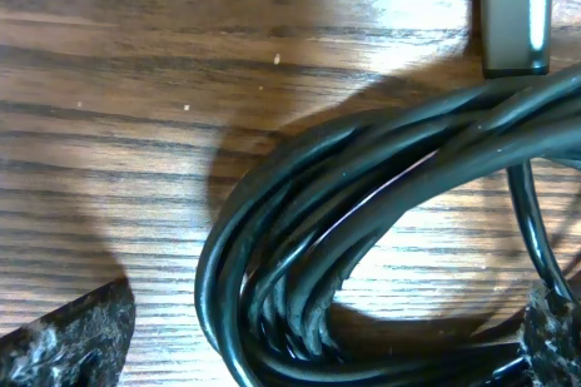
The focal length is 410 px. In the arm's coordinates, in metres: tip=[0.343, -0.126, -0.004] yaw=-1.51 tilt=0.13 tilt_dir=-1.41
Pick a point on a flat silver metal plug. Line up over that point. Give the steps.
Flat silver metal plug: at (516, 5)
Spot straight below the gripper: (329, 306)
Gap right in the image ≈ 0.032 m
Gap up in the image ≈ 0.066 m
Image right, in the arm's axes = (cos(yaw), sin(yaw)) = (cos(-1.51), sin(-1.51)) = (0.061, -0.998)
Image up, in the arm's axes = (-sin(yaw), cos(yaw)) = (0.998, 0.061)
Move = gap right × image right + gap up × image up = 0.032 × (0.061, -0.998) + 0.066 × (0.998, 0.061) = (0.068, -0.028) m
Target = tip + move = (0.343, -0.126) + (0.068, -0.028) = (0.411, -0.154) m
Distance to move = √(0.068² + (-0.028)²) = 0.074 m
Lined up before the move (within 0.02 m)? 0.074 ≥ 0.02, so no
